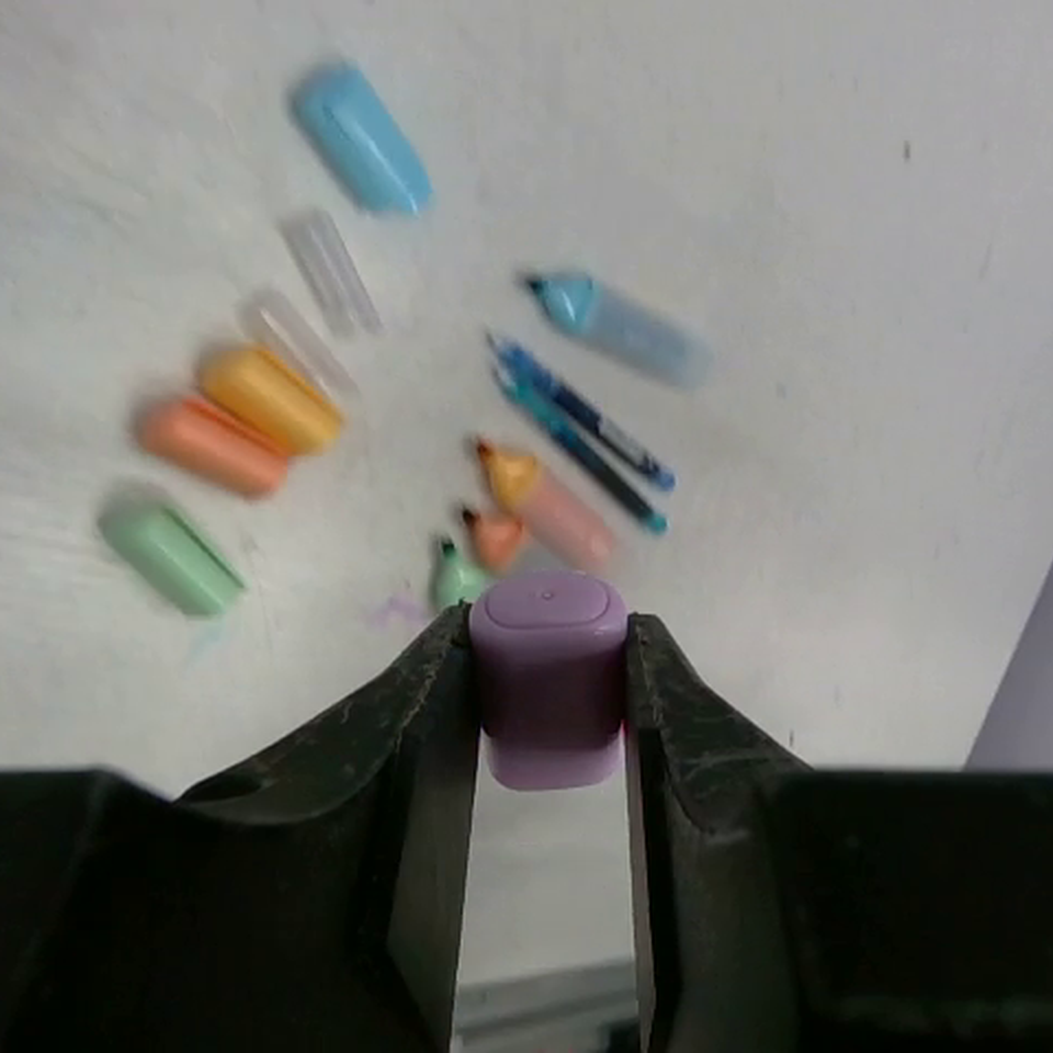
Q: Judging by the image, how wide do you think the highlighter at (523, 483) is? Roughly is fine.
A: 2 centimeters
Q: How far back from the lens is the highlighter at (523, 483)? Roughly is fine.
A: 34 centimeters
